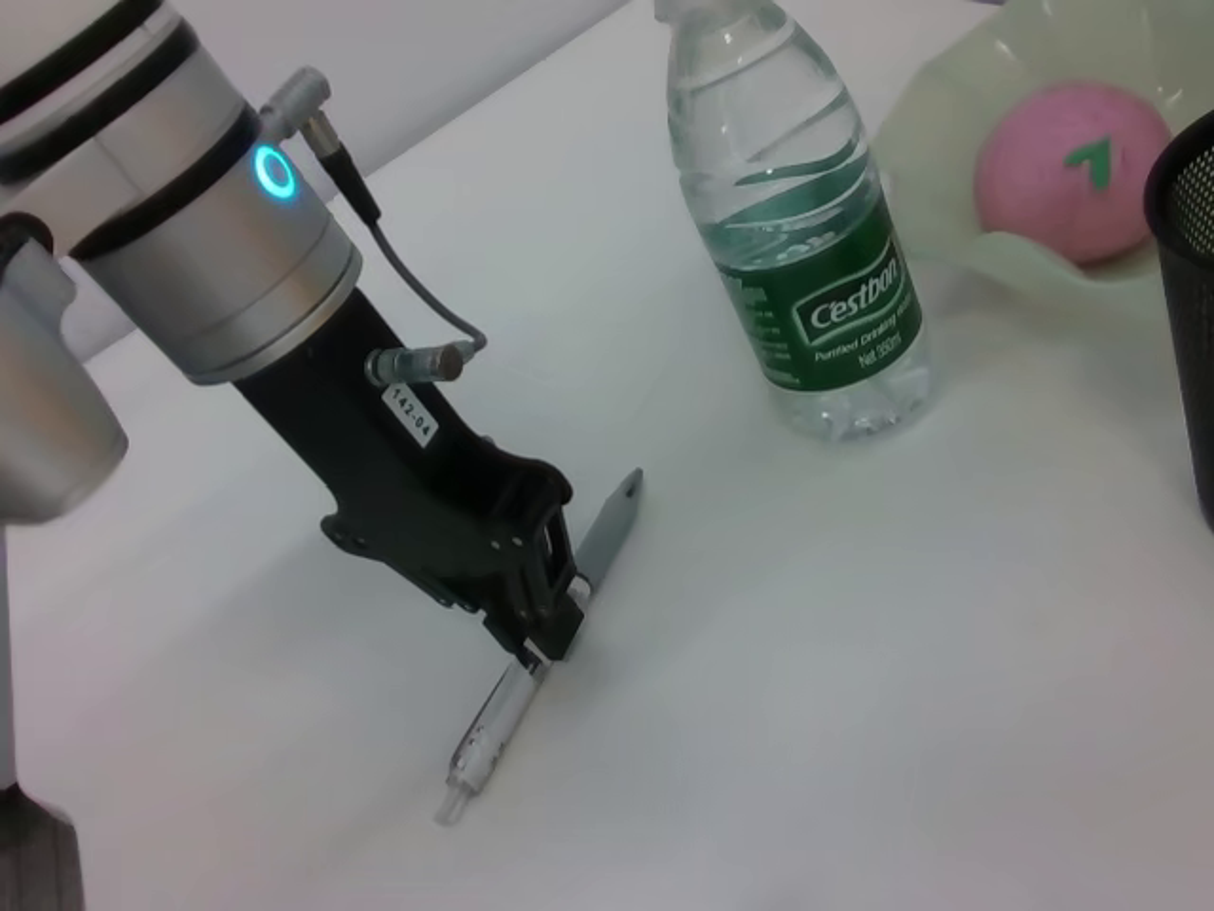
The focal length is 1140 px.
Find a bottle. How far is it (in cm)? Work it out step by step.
Position in the image: (797, 230)
Opposite edges: (702, 237), (879, 181)
Size in pixels = √((879 − 702)² + (237 − 181)²) = 186 px
True size ≈ 5.7 cm
Distance from the camera = focal length × true size ÷ size in pixels = 1140 × 5.7 ÷ 186 = 34.9 cm
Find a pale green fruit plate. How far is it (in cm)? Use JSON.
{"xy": [983, 128], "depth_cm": 45.3}
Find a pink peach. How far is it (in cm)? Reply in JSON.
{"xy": [1072, 169], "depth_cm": 39.1}
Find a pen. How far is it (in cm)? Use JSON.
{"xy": [497, 733], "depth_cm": 37.0}
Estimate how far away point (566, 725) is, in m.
0.371
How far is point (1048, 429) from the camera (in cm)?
37.6
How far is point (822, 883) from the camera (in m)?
0.296
